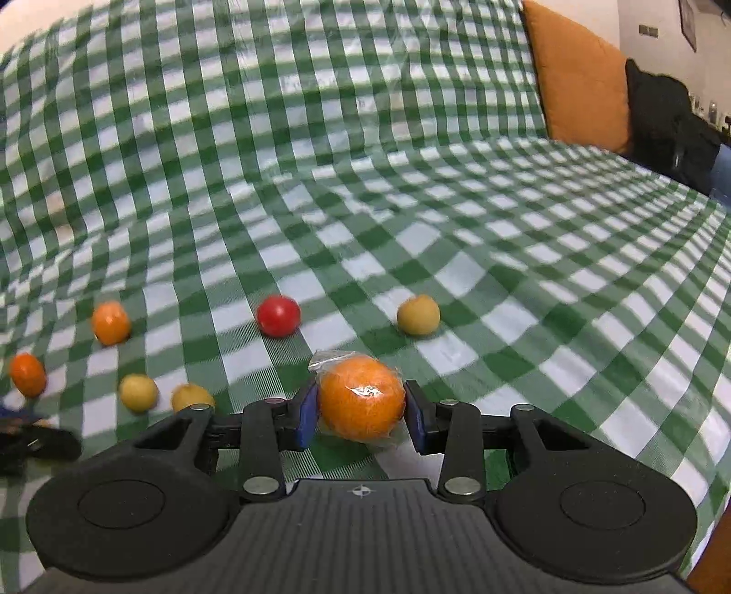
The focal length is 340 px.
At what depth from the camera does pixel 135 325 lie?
0.802 ft

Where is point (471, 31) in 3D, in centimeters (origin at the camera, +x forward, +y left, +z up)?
(52.8, -23.4, 58.5)

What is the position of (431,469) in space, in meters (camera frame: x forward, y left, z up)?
(0.146, -0.033, -0.078)

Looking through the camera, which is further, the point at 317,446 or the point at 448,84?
the point at 448,84

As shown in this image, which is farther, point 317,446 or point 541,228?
point 541,228

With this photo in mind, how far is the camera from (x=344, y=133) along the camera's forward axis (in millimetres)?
512

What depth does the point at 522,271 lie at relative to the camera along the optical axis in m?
0.254

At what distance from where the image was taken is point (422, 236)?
0.297 metres

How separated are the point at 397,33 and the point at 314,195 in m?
0.388

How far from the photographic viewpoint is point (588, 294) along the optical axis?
237 mm

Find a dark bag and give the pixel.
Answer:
(667, 124)

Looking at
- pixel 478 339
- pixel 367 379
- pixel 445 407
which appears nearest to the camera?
pixel 445 407

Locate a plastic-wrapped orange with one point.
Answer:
(361,405)

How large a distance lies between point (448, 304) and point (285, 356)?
12.0 centimetres

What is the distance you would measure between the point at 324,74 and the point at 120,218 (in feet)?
1.296

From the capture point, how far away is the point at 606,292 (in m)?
0.236

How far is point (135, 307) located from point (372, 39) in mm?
555

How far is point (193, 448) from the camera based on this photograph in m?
0.067

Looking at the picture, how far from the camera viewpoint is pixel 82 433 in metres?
0.160

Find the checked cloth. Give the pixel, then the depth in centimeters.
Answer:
(411,192), 42.1 centimeters

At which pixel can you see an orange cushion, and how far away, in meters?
(580, 87), 0.584 meters
